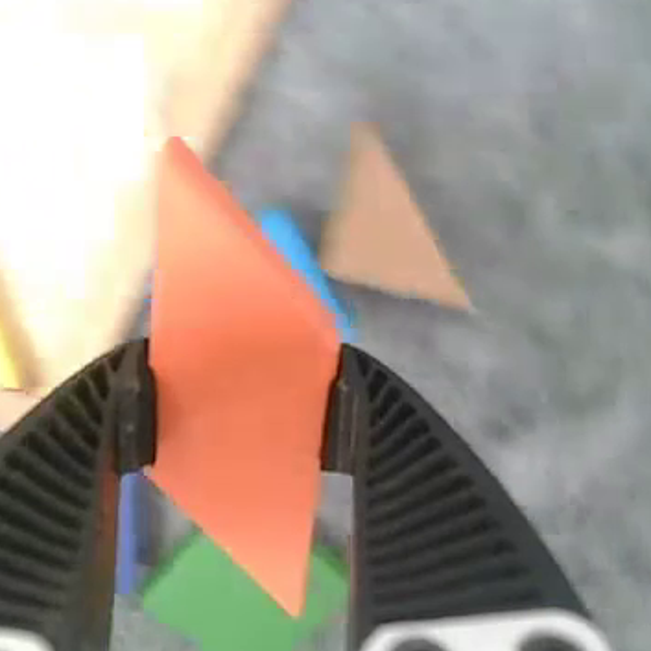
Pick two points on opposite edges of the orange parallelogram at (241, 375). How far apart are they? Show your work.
Actual span ≈ 2.6 cm
Endpoints: (151, 369), (333, 382)
Span in pixels = √((333 − 151)² + (382 − 369)²) = 182 px
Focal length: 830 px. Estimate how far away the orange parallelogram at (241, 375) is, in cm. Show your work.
Distance = focal length × actual span / span in pixels = 830 × 2.6 / 182 = 11.9 cm
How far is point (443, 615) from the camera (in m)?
0.08
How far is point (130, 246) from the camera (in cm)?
17.5
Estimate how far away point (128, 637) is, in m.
0.20
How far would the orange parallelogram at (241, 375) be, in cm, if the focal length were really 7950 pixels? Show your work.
Distance = focal length × actual span / span in pixels = 7950 × 2.6 / 182 = 113.6 cm
